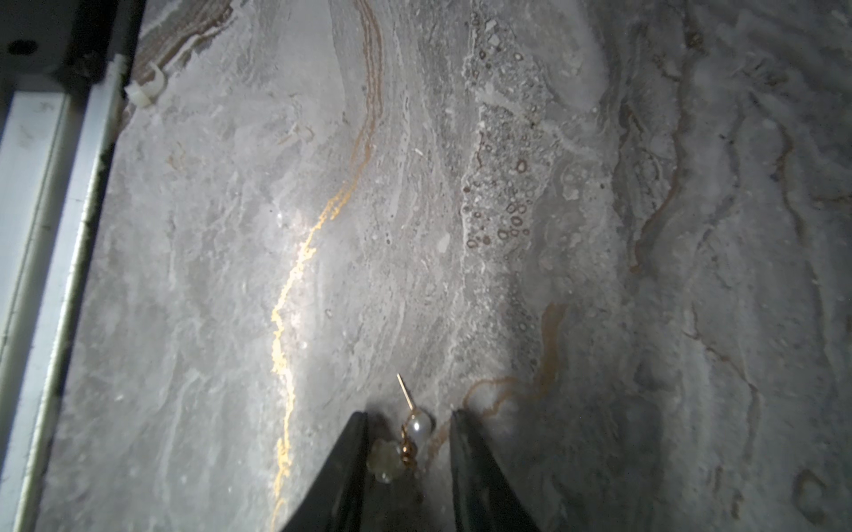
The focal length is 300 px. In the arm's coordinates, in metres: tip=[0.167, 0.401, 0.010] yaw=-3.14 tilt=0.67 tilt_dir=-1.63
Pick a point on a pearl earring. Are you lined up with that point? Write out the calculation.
Pearl earring: at (416, 425)
Where the gripper would land if it went straight down: (414, 427)
Offset right in the image ~ 0.001 m
Offset up in the image ~ 0.000 m
Image right, in the arm's axes = (cos(yaw), sin(yaw)) = (cos(-3.14), sin(-3.14)) = (-1.000, -0.002)
Image up, in the arm's axes = (-sin(yaw), cos(yaw)) = (0.002, -1.000)
Move = offset right * image right + offset up * image up = 0.001 * (-1.000, -0.002) + 0.000 * (0.002, -1.000) = (-0.001, 0.000) m
Goal = tip + move = (0.167, 0.401) + (-0.001, 0.000) = (0.166, 0.401) m
Distance to move = sqrt((-0.001)**2 + 0.000**2) = 0.001 m
Lined up (within 0.02 m)? 0.001 < 0.02, so yes
